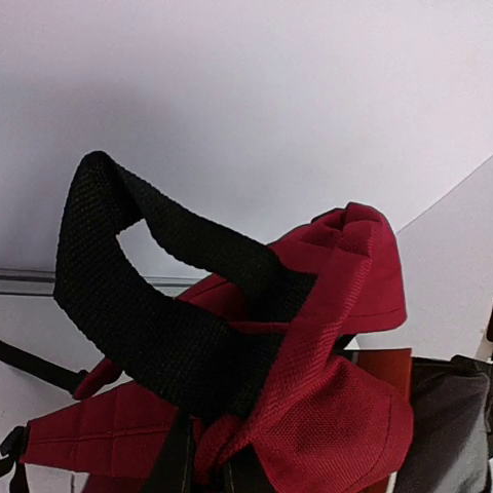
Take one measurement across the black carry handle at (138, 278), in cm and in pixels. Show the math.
Real size ≈ 6.5 cm
Endpoints: (59, 233), (275, 357)
Apparent size = √((275 - 59)² + (357 - 233)²) = 249 px
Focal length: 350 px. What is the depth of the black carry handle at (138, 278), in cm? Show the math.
Depth = focal length × real size / apparent size = 350 × 6.5 / 249 = 9.1 cm
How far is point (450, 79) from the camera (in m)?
0.41
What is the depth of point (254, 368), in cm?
8.6
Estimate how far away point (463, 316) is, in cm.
69.8
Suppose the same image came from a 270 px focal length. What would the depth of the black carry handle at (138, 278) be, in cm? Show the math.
Depth = focal length × real size / apparent size = 270 × 6.5 / 249 = 7.0 cm
